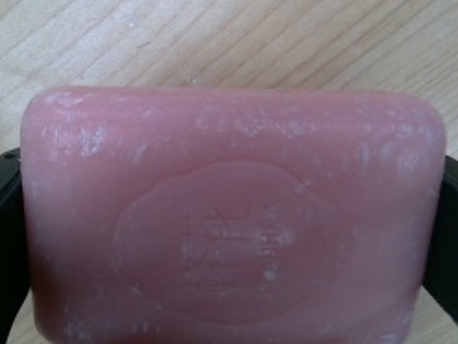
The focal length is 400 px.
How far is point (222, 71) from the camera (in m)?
0.117
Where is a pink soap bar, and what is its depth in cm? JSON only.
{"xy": [231, 208], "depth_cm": 7.0}
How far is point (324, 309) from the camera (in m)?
0.076
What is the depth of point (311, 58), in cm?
11.5
